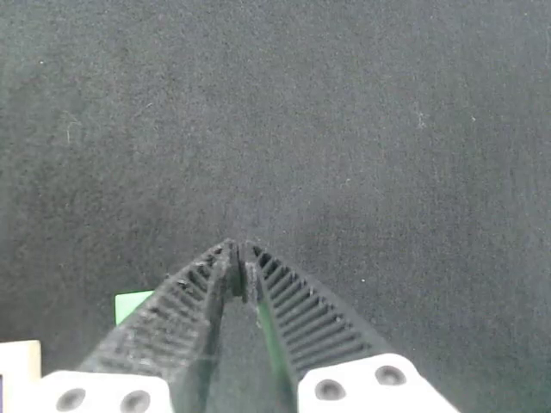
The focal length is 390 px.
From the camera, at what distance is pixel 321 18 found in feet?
0.643

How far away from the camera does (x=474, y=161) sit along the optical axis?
19.1 cm

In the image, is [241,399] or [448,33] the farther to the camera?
[448,33]

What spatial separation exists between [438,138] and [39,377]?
0.204 m

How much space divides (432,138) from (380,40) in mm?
56

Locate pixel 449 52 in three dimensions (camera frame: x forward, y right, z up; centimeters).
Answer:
(19.9, 9.1, 7.6)

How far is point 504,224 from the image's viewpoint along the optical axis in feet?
0.615

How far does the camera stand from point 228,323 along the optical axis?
0.168 m

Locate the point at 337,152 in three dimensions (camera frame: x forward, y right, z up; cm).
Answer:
(18.6, 3.2, 2.3)

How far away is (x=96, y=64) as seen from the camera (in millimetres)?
181

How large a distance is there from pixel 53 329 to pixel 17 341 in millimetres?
15

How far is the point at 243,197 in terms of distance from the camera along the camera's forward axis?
0.178 meters

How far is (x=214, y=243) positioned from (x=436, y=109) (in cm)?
12.6

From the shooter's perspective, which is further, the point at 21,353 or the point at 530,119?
the point at 530,119

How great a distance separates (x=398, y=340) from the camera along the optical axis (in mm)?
174

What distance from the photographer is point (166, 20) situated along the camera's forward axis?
0.617ft

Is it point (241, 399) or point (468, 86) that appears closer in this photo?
point (241, 399)
